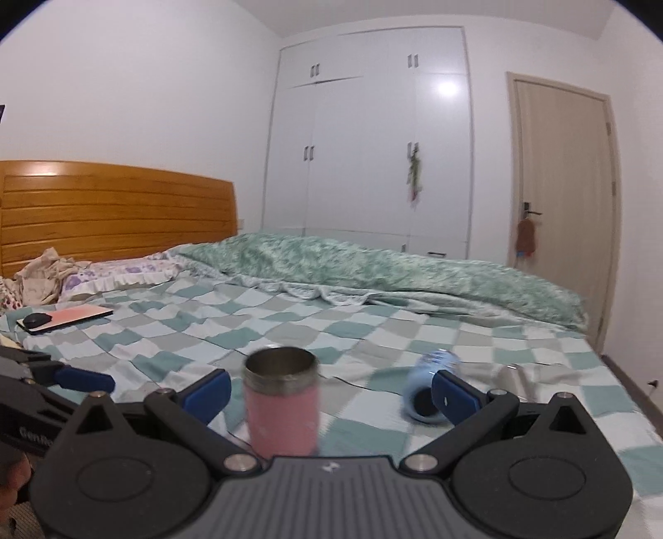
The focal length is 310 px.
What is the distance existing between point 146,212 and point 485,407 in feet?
5.951

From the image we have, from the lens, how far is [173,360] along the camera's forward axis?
47.9 cm

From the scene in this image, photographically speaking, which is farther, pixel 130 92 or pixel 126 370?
pixel 130 92

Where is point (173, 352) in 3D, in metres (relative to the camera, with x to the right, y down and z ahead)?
(-0.313, 0.103, 0.540)

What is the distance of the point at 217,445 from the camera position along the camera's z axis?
0.203 feet

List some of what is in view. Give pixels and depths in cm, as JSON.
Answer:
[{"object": "green quilt", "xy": [394, 270], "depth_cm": 107.1}, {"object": "cup", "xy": [282, 409], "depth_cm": 27.3}]

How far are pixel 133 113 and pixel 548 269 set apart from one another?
9.226 feet

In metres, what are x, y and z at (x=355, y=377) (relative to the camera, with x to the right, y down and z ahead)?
(0.037, 0.129, 0.504)

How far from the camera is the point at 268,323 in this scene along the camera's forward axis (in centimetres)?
73.4

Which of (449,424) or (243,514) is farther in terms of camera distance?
(449,424)

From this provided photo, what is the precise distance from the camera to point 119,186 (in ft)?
4.107

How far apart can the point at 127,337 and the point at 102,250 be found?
989mm

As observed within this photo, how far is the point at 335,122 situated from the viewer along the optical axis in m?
2.179

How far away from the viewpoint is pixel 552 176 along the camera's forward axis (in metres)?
1.613

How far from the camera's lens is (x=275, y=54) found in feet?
7.291

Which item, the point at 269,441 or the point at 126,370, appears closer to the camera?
the point at 269,441

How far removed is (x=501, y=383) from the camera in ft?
1.392

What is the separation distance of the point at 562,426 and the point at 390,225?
2.196m
